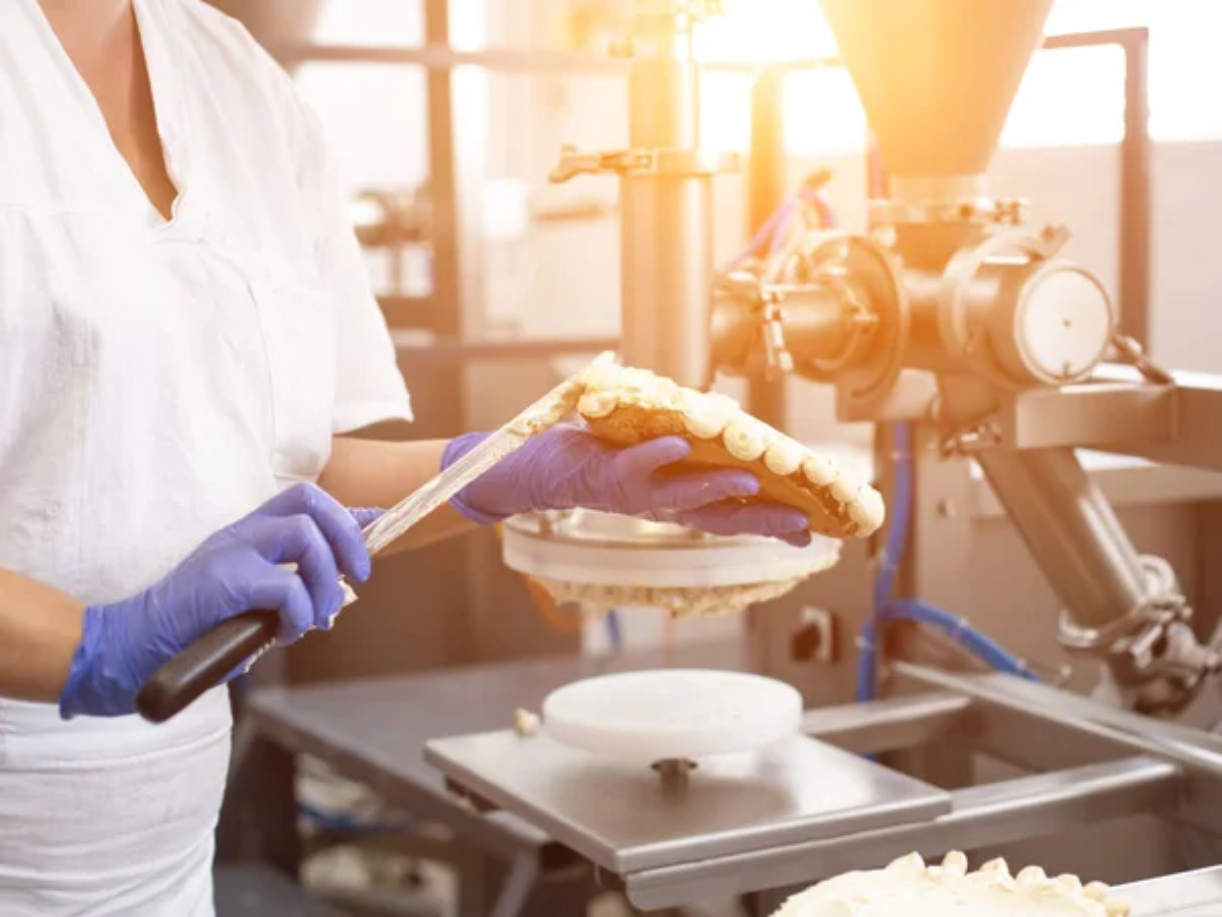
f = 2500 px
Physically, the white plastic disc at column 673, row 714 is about 0.6 feet in length.
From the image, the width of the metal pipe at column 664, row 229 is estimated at 0.2 feet.
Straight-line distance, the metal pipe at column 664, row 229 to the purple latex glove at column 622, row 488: 0.8 feet.
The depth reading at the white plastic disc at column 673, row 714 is 5.6 feet.
